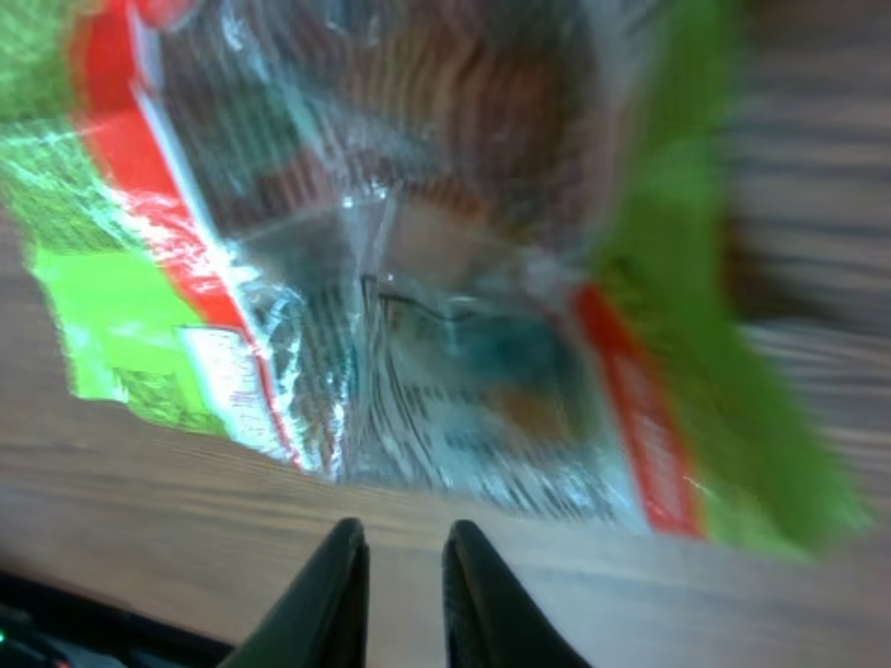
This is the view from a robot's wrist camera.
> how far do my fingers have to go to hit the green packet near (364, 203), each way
Should be 0.6 centimeters left, 5.1 centimeters up and 1.7 centimeters forward.
